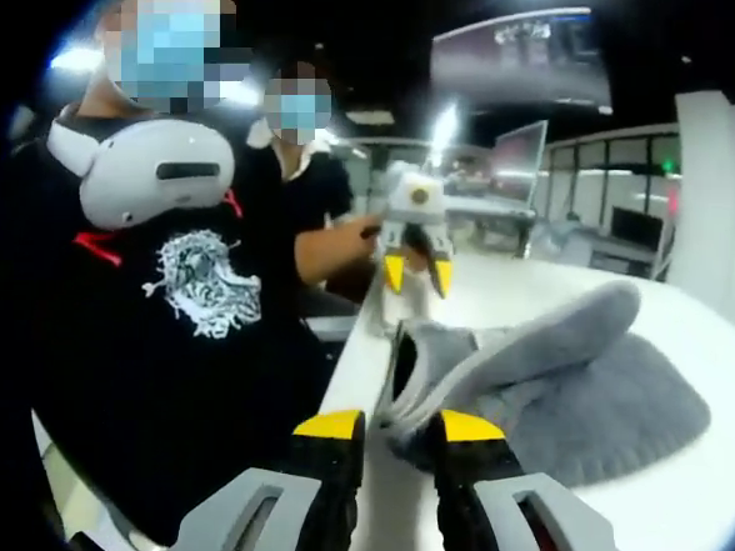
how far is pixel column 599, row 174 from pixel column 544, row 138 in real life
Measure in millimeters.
about 4252 millimeters
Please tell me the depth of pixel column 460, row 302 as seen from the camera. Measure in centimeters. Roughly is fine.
about 35 centimeters
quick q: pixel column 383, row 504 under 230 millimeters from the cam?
yes
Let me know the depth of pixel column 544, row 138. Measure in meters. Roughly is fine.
about 0.47 meters
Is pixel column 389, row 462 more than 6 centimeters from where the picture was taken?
yes
